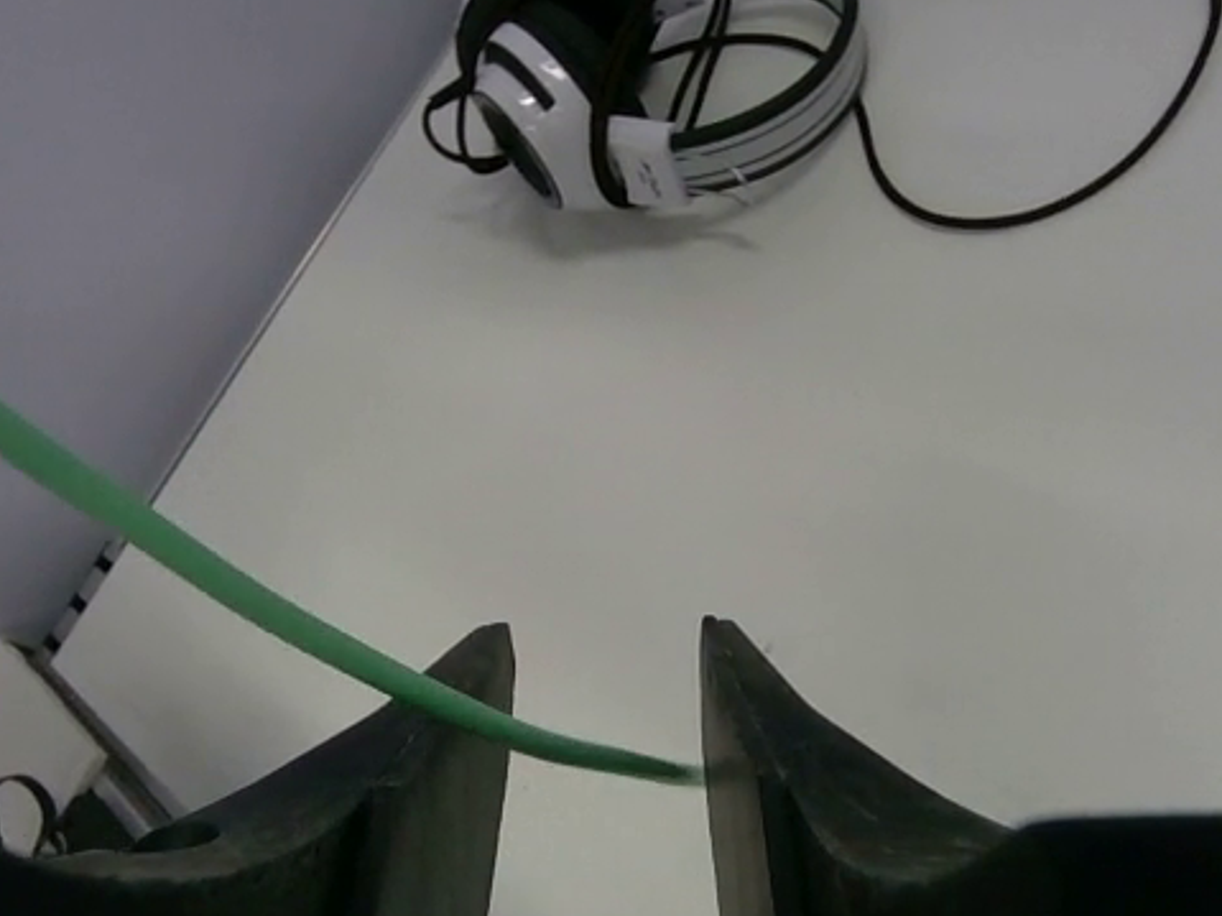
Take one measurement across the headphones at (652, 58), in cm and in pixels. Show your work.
Physical span ≈ 19.1 cm
Edges: (457, 58), (866, 58)
Span in the image = 866 - 457 = 409 px
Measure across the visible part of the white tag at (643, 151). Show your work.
Physical span ≈ 4.0 cm
Edges: (635, 118), (658, 207)
Span in the image = √((658 - 635)² + (207 - 118)²) = 92 px
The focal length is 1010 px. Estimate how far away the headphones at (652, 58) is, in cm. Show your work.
Depth = focal length × physical span / span in the image = 1010 × 19.1 / 409 = 47.2 cm
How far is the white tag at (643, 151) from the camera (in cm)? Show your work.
Depth = focal length × physical span / span in the image = 1010 × 4.0 / 92 = 43.9 cm
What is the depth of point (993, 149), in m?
0.405
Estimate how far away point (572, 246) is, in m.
0.514
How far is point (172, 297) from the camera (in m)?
0.658
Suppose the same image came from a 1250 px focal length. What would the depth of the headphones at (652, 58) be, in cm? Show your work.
Depth = focal length × physical span / span in the image = 1250 × 19.1 / 409 = 58.4 cm
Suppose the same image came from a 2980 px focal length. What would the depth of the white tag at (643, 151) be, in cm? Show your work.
Depth = focal length × physical span / span in the image = 2980 × 4.0 / 92 = 129.6 cm
